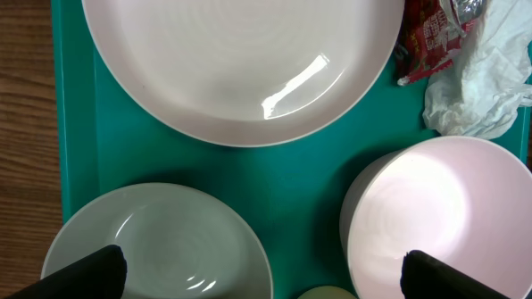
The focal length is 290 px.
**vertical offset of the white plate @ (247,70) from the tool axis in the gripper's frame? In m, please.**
Shift 0.042 metres up.

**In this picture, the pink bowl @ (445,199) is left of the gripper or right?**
From what I can see, right.

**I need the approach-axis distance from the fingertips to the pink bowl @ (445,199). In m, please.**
Estimated 0.101 metres.

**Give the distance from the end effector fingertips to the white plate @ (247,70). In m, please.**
Close to 0.130 metres.

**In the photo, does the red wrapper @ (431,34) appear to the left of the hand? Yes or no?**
No

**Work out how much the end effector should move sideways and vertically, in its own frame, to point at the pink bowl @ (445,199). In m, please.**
It's 0.129 metres right and 0.043 metres down in the gripper's frame.

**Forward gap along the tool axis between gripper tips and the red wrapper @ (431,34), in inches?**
About 3.9 inches along the axis.

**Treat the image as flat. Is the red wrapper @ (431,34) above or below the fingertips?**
In the image, the red wrapper @ (431,34) is above the fingertips.

